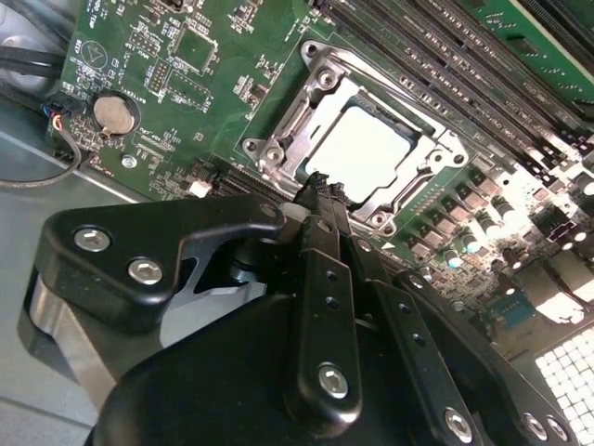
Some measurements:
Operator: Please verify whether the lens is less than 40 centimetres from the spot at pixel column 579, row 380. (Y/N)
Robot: Y
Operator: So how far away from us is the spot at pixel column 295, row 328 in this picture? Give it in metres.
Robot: That's 0.073 metres.
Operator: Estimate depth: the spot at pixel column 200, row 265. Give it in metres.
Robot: It's 0.094 metres away.
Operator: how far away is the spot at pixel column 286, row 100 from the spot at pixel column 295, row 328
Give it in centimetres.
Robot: It comes to 13.4 centimetres.
